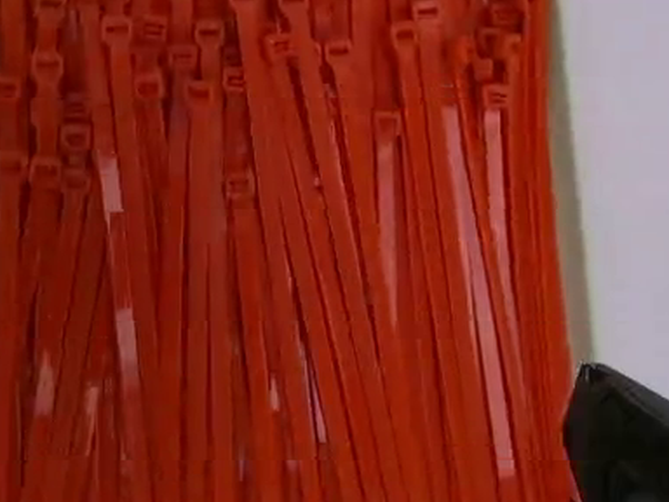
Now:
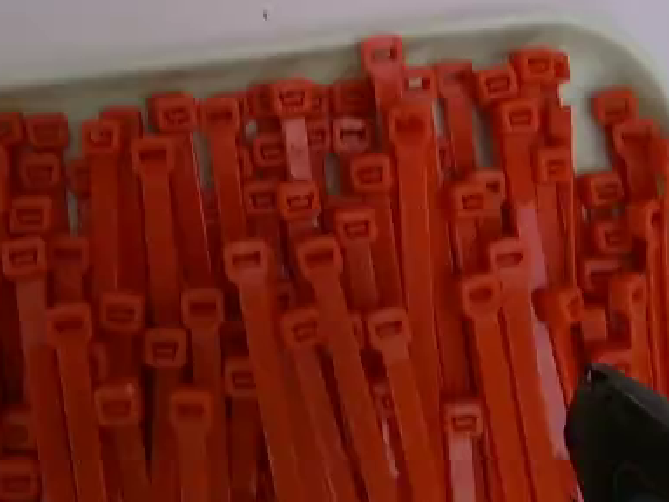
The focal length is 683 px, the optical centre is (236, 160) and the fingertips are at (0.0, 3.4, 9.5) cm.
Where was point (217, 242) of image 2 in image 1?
out of view
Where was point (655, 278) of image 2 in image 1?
[529, 40]
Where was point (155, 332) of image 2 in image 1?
[175, 46]
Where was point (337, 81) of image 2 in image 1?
out of view
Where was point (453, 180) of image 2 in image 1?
out of view
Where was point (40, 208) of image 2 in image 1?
out of view
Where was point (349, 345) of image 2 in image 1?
[311, 61]
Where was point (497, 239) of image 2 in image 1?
out of view
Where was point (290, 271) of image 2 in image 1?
[271, 14]
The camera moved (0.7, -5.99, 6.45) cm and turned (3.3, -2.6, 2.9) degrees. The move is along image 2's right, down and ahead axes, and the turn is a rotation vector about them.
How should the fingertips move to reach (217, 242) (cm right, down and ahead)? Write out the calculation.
Same point in image 1: out of view, so can't triangulate
Estimated depth ~ 15.5 cm
Right of the camera = (x - centre x) * depth / focal length = (217 - 236) * 15.5 / 683 = -0.4 cm
Down from the camera = (y - centre y) * depth / focal length = (242 - 160) * 15.5 / 683 = 1.9 cm
From the fingertips = (right, down, depth) - fingertips = (-0.4, 1.9, 15.5) - (0.0, 3.4, 9.5) = (-0.4, -1.5, 6.0) cm
Between the fingers? no
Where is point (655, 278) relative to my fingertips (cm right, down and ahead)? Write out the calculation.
Same point in image 1: (529, 40)
Lens distortion: small
Without the rotation = (529, 40) rotated by (-3.3, 2.6, -2.9) degrees = (558, 63)
Disparity in y = 63 - 278 = -215 px
Pixels from centre = 63 - 160 = -97 px
Depth = (focal length * move down - pixels from centre * move ahead) / disparity = (683 * (-5.99) - (-97) * 6.45) / (-215) = (-4091.17 - (-625.65)) / (-215) = -3465.52 / (-215) = 16.1 cm
Right of the camera = (x - centre x) * depth / focal length = (655 - 236) * 16.1 / 683 = 9.9 cm
Down from the camera = (y - centre y) * depth / focal length = (278 - 160) * 16.1 / 683 = 2.8 cm
From the fingertips = (right, down, depth) - fingertips = (9.9, 2.8, 16.1) - (0.0, 3.4, 9.5) = (9.9, -0.6, 6.6) cm
Between the fingers? no
